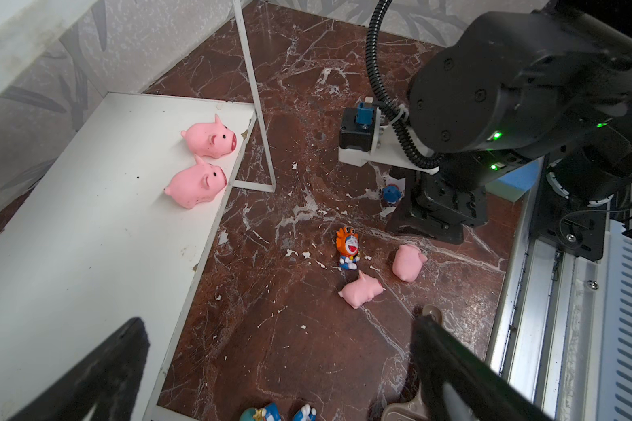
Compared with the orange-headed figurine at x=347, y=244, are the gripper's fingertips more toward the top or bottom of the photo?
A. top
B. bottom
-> B
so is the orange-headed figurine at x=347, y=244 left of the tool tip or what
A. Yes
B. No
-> B
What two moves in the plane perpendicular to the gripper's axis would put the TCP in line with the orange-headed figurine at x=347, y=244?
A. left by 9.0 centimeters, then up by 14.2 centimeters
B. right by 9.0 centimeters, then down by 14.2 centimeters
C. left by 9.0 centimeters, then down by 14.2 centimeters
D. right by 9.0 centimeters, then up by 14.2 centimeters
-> B
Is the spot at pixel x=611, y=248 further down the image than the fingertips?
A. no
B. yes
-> A
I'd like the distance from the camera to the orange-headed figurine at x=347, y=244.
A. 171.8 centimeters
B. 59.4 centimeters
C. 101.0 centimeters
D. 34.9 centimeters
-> D
